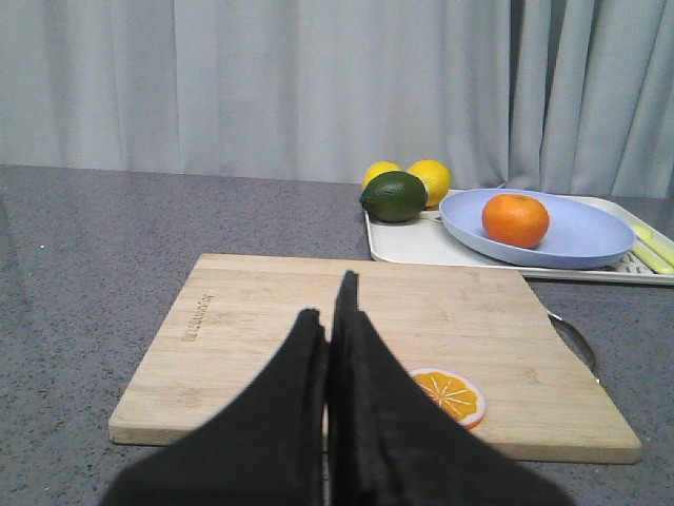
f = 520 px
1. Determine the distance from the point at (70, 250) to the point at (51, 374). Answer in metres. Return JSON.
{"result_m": 0.222}
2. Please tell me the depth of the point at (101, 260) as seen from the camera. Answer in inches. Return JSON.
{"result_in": 21.5}
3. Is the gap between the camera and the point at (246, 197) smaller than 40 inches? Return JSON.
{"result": true}
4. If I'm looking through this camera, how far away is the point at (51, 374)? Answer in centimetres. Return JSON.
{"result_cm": 37.7}
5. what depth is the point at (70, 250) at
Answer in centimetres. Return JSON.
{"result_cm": 56.5}
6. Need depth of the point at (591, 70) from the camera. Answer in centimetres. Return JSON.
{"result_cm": 80.0}
